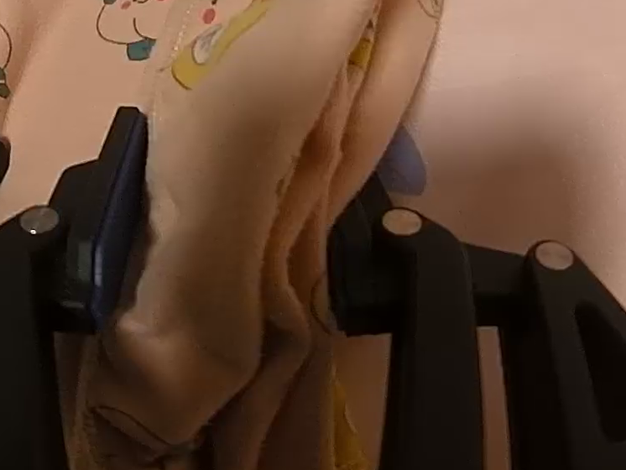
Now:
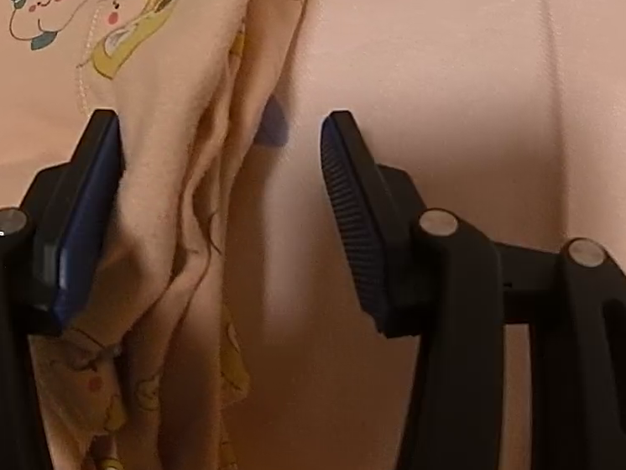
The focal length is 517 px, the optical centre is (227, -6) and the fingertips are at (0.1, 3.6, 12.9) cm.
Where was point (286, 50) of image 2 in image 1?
[418, 74]
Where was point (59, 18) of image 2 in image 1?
[159, 20]
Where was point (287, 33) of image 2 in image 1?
[419, 53]
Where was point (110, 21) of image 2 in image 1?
[205, 19]
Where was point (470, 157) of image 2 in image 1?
[615, 210]
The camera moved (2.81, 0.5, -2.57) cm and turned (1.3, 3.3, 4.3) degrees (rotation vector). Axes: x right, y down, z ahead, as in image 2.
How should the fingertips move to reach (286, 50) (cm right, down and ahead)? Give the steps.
Same point in image 1: (418, 74)
Lens distortion: too large to triangulate
Estimated depth ≈ 14.7 cm
Right of the camera = (x - centre x) * depth / focal length = (286 - 227) * 14.7 / 517 = 1.7 cm
Down from the camera = (y - centre y) * depth / focal length = (50 - (-6)) * 14.7 / 517 = 1.6 cm
From the fingertips = (right, down, depth) - fingertips = (1.7, 1.6, 14.7) - (0.1, 3.6, 12.9) = (1.6, -2.0, 1.8) cm
Is that point where the fingertips would close? no
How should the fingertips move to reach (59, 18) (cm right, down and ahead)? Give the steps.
Same point in image 1: (159, 20)
Lens distortion: too large to triangulate
Estimated depth ≈ 16.1 cm
Right of the camera ≈ -5.4 cm
Down from the camera ≈ 0.8 cm
From the fingertips = (right, down, depth) - fingertips = (-5.4, 0.8, 16.1) - (0.1, 3.6, 12.9) = (-5.5, -2.8, 3.2) cm
Is that point where the fingertips would close? no
